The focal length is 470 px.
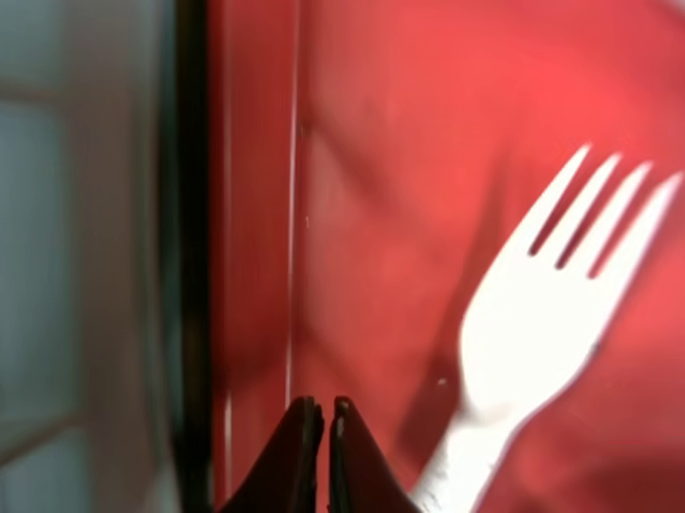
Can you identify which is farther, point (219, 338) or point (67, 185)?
point (219, 338)

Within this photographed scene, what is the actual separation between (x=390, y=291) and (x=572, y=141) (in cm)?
5.0

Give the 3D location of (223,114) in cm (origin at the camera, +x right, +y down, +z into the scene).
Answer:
(-2.6, -3.0, 9.8)

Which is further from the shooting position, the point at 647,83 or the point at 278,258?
the point at 278,258

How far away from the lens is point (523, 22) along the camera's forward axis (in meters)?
0.093

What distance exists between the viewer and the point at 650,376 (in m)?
0.098

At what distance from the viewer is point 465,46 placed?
0.097 m

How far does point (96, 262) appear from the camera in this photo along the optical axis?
78 mm

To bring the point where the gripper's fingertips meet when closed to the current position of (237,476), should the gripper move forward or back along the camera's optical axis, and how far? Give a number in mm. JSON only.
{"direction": "forward", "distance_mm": 19}

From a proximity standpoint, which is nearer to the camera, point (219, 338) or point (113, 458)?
point (113, 458)

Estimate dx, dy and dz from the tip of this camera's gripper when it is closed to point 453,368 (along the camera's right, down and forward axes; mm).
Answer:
(30, -8, 14)

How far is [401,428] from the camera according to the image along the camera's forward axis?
0.114 metres

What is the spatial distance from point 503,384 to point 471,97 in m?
0.063

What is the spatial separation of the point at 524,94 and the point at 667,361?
0.062 metres

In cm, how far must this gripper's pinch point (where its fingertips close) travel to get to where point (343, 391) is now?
2.2

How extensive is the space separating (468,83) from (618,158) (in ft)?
0.109

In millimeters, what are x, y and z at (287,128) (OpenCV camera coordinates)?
(-13, -30, 108)

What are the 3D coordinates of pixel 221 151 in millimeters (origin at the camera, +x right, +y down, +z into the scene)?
(-26, -23, 99)

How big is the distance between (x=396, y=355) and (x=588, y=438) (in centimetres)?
4.5

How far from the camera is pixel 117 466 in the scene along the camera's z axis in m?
0.085

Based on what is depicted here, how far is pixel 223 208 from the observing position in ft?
0.332

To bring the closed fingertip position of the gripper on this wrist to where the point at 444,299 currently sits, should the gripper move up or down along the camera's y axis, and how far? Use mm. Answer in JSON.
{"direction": "up", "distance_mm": 24}

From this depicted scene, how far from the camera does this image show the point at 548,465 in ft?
0.348

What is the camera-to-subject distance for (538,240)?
3.90 inches

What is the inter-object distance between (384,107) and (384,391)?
67 mm
